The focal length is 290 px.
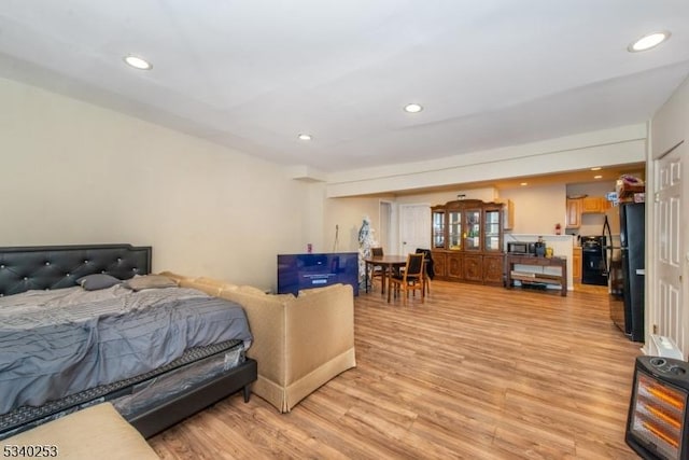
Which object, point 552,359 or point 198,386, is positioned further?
point 552,359

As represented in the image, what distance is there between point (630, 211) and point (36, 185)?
241 inches

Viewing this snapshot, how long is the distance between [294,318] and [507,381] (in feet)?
6.33

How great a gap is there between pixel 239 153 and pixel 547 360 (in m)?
4.62

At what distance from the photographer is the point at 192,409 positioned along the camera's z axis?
186cm

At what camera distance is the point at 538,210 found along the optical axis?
7082 millimetres

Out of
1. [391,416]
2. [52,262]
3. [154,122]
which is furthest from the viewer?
[154,122]

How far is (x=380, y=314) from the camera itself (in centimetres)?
444

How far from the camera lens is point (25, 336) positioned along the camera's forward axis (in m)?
1.49

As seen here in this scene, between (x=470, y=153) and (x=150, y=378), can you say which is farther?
(x=470, y=153)

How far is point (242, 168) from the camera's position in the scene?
174 inches

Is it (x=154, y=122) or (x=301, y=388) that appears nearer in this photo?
(x=301, y=388)

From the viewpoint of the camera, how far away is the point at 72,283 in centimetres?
270

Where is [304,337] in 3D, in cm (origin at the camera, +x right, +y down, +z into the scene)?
(-31, 83, 222)

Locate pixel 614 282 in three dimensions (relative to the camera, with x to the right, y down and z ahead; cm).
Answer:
(359, 70, 384)

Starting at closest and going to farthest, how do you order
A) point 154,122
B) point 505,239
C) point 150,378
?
point 150,378, point 154,122, point 505,239

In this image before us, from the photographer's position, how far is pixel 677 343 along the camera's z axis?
238 cm

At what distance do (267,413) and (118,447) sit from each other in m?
1.20

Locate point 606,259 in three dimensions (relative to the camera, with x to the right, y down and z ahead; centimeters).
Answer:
(430, 48, 473)

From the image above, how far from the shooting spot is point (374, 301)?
17.2 ft

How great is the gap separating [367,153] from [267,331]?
3031 mm

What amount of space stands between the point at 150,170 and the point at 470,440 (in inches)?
155

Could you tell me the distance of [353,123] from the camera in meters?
3.17
